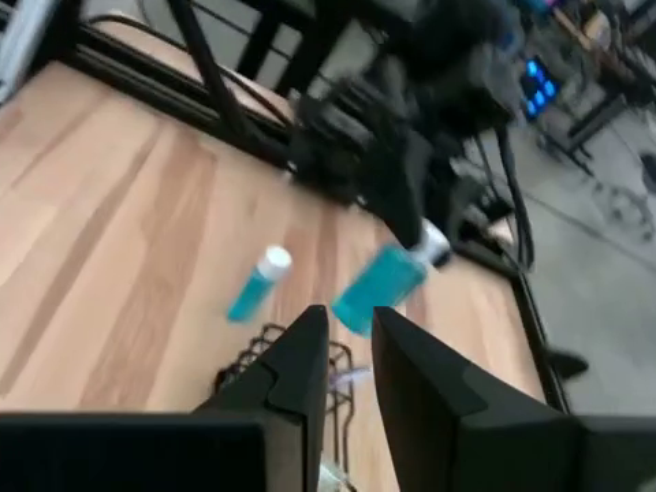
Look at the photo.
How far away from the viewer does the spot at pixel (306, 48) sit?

88.4 centimetres

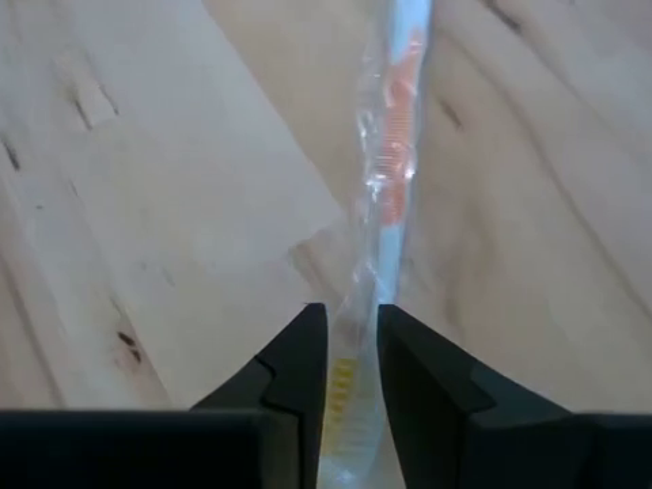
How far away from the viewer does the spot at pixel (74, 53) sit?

15.1 centimetres

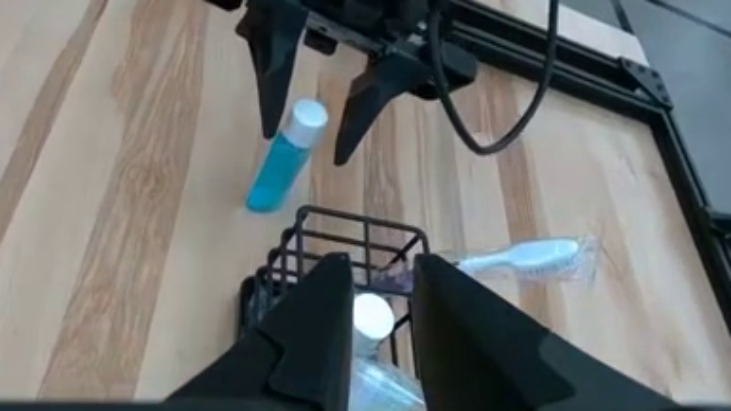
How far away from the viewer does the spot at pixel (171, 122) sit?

42.3 centimetres

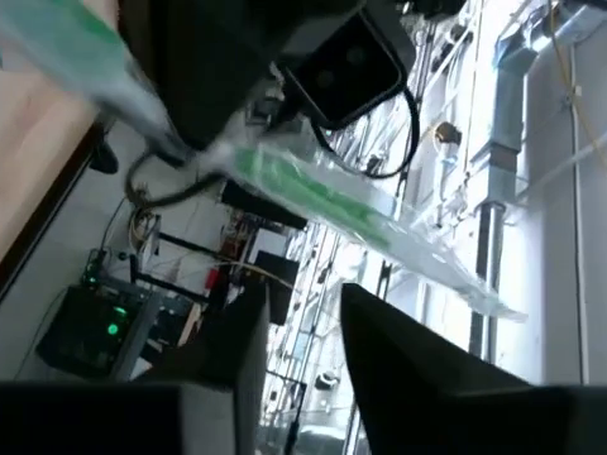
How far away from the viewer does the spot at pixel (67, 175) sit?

51.6 centimetres

